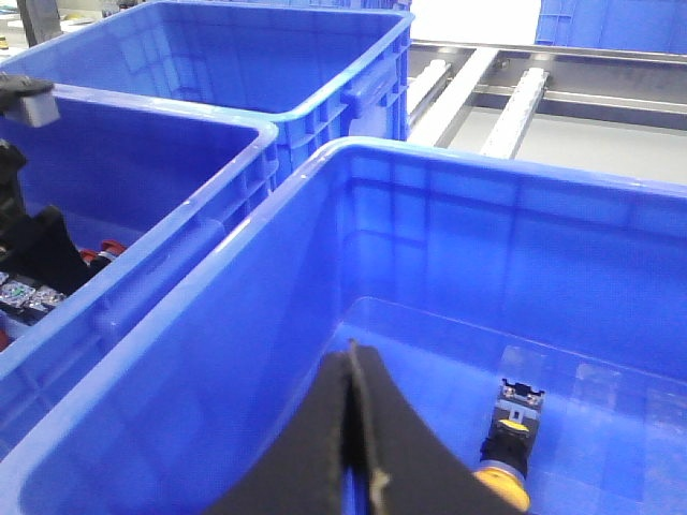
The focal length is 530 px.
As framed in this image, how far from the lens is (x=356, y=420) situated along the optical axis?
0.09m

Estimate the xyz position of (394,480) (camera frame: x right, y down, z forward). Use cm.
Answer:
(0.7, 3.0, 6.8)

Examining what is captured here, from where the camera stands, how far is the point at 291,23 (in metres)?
0.71

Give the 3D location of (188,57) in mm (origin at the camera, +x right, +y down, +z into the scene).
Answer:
(-234, -290, 821)

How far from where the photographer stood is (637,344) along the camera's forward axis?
39.2 cm

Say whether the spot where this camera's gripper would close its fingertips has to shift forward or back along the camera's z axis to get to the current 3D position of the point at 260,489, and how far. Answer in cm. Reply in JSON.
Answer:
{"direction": "back", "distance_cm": 5.0}

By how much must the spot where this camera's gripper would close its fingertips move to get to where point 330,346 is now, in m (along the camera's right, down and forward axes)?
(-0.012, 0.054, 0.332)

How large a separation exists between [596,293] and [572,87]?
26.96 inches

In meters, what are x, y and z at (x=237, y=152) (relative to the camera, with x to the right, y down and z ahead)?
(-0.088, -0.079, 0.453)

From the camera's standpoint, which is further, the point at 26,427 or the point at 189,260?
the point at 189,260

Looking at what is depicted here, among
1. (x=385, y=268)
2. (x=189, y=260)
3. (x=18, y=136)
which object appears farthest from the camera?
(x=18, y=136)

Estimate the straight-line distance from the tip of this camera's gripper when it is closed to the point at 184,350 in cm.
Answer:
18.2

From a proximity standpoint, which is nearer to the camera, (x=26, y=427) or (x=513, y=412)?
(x=26, y=427)

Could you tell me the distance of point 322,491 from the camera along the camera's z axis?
6.6cm

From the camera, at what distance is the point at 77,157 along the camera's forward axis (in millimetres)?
563

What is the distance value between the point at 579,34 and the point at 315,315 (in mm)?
1132

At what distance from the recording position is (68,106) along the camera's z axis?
1.704 ft

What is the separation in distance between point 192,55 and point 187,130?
0.41 meters

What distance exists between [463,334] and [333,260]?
12.7 centimetres

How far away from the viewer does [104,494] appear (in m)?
0.24

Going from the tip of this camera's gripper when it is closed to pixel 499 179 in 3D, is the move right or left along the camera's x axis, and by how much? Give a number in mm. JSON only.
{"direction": "right", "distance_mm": 105}

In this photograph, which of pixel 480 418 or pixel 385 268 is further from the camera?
pixel 385 268

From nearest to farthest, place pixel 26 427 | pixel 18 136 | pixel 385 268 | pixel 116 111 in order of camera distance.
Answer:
pixel 26 427 < pixel 385 268 < pixel 116 111 < pixel 18 136

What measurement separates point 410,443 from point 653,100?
100.6 cm

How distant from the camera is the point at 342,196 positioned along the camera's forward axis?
0.41 metres

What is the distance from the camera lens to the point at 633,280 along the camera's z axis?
0.36m

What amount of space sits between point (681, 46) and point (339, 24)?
0.89 metres
